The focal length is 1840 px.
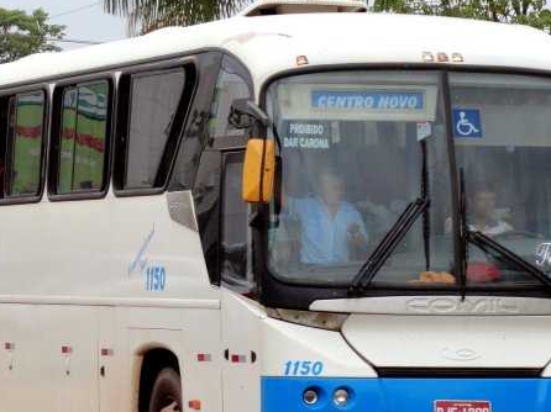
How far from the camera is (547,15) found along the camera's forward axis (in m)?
28.4

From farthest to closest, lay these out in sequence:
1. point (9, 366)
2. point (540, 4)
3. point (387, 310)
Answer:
1. point (540, 4)
2. point (9, 366)
3. point (387, 310)

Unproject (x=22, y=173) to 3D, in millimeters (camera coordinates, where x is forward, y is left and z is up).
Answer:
(15491, 2130, 276)

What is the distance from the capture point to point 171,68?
13.1 meters

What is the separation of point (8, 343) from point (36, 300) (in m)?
0.78

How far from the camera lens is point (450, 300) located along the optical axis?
1142 centimetres

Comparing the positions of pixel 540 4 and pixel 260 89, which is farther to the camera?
pixel 540 4

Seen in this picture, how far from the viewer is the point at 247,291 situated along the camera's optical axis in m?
11.6

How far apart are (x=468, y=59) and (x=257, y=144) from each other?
178 cm

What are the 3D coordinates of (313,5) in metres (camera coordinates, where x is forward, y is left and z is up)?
(14.28, -0.29, 1.55)

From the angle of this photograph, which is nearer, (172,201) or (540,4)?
(172,201)

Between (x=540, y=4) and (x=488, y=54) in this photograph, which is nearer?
(x=488, y=54)

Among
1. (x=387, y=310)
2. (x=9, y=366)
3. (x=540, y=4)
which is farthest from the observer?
(x=540, y=4)

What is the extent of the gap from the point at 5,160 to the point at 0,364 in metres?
1.76

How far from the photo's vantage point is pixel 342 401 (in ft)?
36.9

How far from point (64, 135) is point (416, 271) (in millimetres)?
4303

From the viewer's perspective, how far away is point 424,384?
37.2 ft

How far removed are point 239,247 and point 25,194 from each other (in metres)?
4.14

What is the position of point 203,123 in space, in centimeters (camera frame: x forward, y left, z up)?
(1251, 49, 56)

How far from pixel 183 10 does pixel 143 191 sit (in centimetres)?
1343

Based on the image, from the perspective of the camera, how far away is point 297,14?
1308 centimetres

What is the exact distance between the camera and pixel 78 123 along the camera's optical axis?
14.5m

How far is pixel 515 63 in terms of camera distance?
12.1 metres
